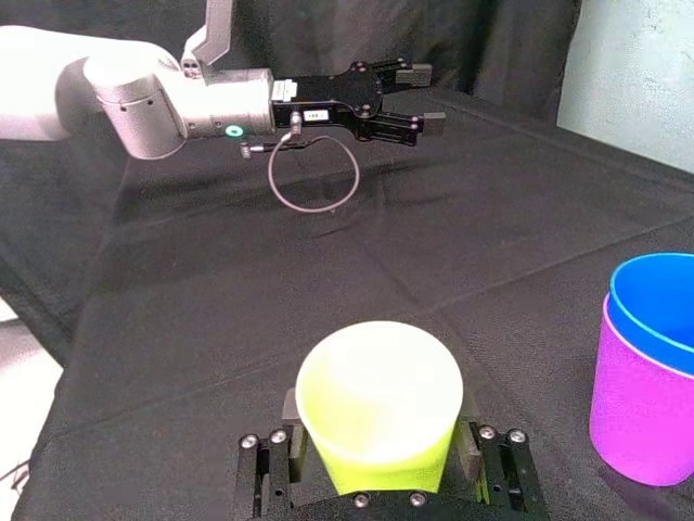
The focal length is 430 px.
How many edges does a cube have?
Twelve

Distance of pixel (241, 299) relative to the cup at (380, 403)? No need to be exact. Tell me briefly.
The actual distance between the cup at (380, 403) and pixel (241, 299) is close to 8 in.

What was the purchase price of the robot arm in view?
The price of the robot arm cannot be determined from the photograph.

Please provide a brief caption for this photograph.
Robot arm and plastic cups on black cloth

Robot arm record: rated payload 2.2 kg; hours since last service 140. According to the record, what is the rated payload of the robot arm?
2.2 kg

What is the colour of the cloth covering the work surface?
Black

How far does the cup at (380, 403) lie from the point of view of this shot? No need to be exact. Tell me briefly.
The depth of the cup at (380, 403) is 7 in.

